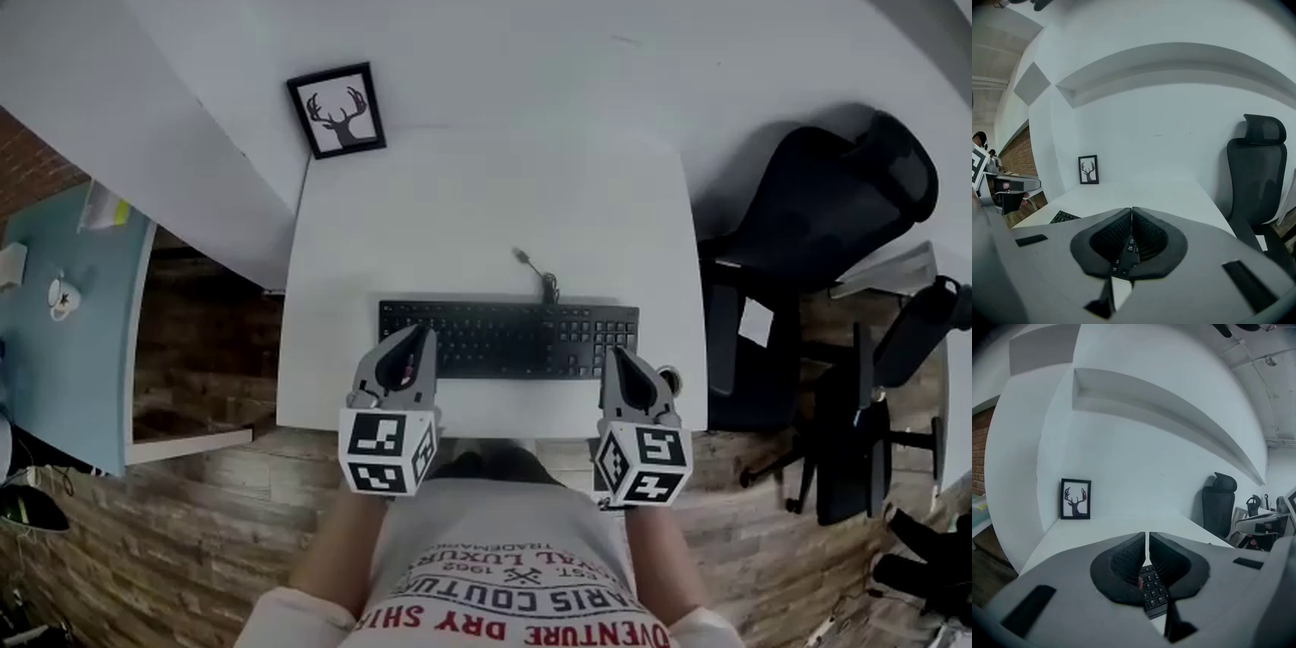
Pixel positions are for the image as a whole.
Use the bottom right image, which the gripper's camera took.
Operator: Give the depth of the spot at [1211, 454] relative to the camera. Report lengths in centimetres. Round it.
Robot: 69
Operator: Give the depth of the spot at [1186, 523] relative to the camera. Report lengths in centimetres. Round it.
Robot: 53
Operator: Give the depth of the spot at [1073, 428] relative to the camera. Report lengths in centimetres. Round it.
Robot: 41
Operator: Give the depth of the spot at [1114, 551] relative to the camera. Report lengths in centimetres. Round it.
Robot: 7
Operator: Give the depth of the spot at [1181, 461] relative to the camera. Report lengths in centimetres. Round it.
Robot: 61
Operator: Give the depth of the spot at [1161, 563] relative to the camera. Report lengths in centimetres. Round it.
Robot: 8
